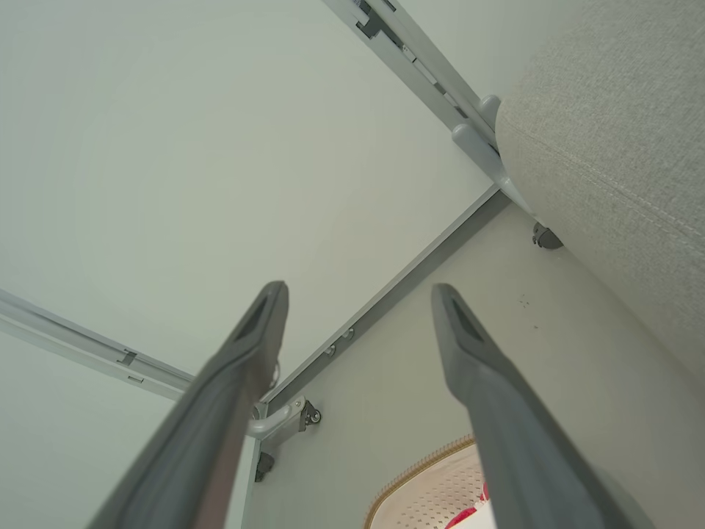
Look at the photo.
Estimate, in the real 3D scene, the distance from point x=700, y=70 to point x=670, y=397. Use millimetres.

386 mm

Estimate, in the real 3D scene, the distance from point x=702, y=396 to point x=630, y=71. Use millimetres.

377 mm

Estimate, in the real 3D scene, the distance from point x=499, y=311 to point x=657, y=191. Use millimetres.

499 mm

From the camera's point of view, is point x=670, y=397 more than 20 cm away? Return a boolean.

True

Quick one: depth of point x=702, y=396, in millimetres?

401 mm

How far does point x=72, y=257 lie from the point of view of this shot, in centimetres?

79.9 cm

